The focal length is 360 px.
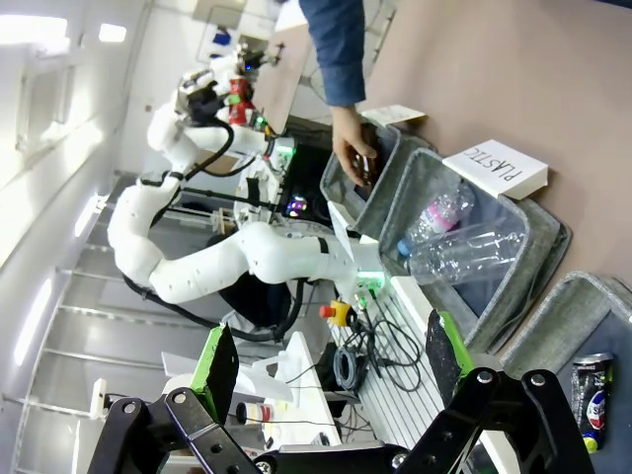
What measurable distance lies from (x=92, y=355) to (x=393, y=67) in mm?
3149

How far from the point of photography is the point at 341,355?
42.63 inches

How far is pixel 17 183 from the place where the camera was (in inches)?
74.73

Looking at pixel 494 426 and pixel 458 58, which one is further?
pixel 458 58

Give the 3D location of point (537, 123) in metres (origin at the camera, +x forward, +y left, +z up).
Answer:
(0.445, -0.330, 0.179)

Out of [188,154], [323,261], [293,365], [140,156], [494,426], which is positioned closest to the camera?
[494,426]

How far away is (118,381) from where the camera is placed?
2.59 metres

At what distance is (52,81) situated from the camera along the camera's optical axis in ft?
6.94

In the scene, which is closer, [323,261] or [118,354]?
[323,261]

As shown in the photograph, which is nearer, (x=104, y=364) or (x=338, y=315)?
(x=338, y=315)

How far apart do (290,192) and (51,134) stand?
2.17 m

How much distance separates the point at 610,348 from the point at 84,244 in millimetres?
4498

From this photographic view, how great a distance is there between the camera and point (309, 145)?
6.371ft

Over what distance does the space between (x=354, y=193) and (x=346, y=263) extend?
0.19 m

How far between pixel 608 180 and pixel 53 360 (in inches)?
133.94

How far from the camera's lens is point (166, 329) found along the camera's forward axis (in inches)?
132.92

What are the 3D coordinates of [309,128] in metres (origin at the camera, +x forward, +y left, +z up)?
(2.258, 0.043, 0.748)

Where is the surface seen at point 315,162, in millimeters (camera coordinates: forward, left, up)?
(2039, 4, 471)

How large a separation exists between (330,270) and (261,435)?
0.89 meters

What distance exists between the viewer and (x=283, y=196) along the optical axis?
210.8 cm

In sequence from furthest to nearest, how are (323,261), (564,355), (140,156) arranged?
(140,156), (323,261), (564,355)

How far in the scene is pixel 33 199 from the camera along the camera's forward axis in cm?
219.1

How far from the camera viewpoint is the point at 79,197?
3.52 metres
